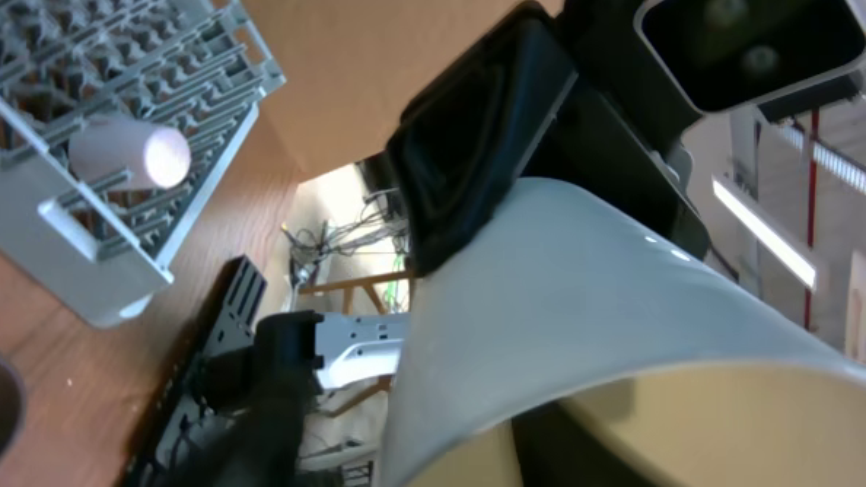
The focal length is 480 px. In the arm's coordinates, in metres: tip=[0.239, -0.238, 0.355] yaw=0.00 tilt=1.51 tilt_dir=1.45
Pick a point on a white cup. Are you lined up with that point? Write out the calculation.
White cup: at (118, 143)
Where the gripper would land, going straight down: left of the image
Offset right in the image ~ -0.022 m (as if seen from straight overhead; perspective puts the point's pixel right of the landing spot)
Offset up in the image ~ 0.336 m
Image right, in the arm's axes = (cos(yaw), sin(yaw)) = (cos(0.00), sin(0.00)) = (1.000, 0.000)
Image up, in the arm's axes = (-sin(yaw), cos(yaw)) = (0.000, 1.000)
Move = offset right * image right + offset up * image up = -0.022 * (1.000, 0.000) + 0.336 * (0.000, 1.000) = (-0.022, 0.336) m
Goal = tip + move = (0.239, -0.238) + (-0.022, 0.336) = (0.217, 0.098) m
Length of the move = sqrt((-0.022)**2 + 0.336**2) = 0.337 m
Lined up (within 0.02 m)? 0.337 >= 0.02, so no
